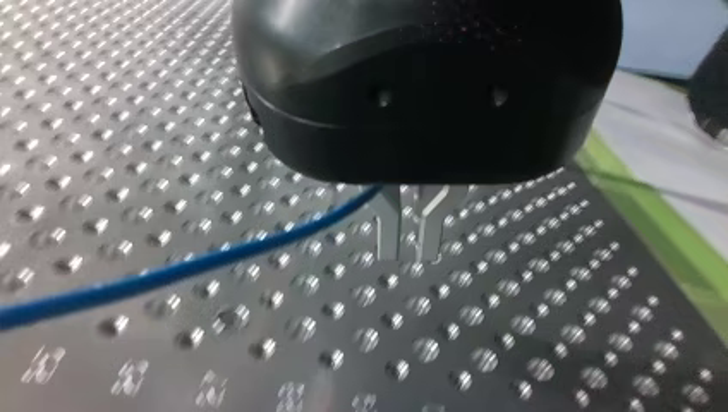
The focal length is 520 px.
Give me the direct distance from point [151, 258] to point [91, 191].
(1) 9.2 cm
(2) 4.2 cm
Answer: 2
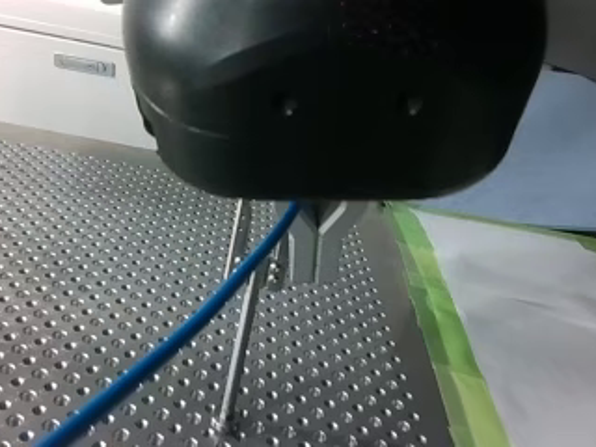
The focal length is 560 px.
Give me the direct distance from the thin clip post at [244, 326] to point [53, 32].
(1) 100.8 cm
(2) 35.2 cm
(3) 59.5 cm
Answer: 1
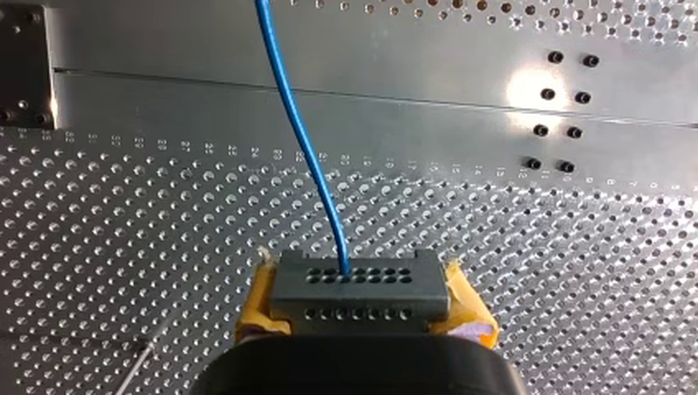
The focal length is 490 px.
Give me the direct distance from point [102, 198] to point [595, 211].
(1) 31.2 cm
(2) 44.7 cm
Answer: 2
